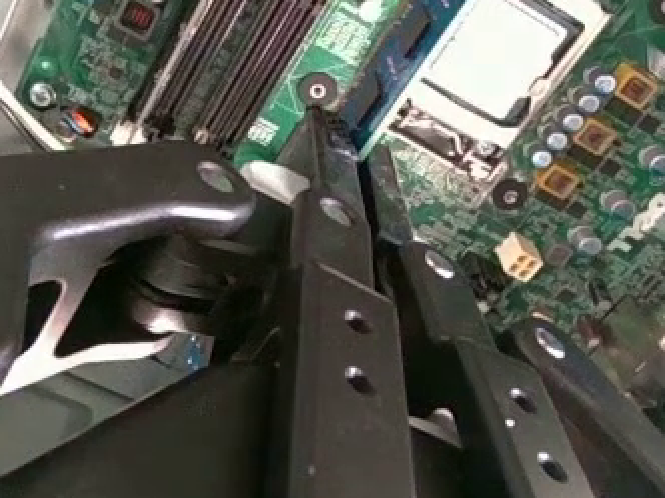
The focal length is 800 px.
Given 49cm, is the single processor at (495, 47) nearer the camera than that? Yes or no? yes
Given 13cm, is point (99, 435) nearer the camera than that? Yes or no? yes
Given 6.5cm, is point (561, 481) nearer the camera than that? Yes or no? no
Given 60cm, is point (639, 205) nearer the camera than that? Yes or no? yes
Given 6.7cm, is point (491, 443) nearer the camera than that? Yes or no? no
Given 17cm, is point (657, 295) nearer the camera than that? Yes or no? no
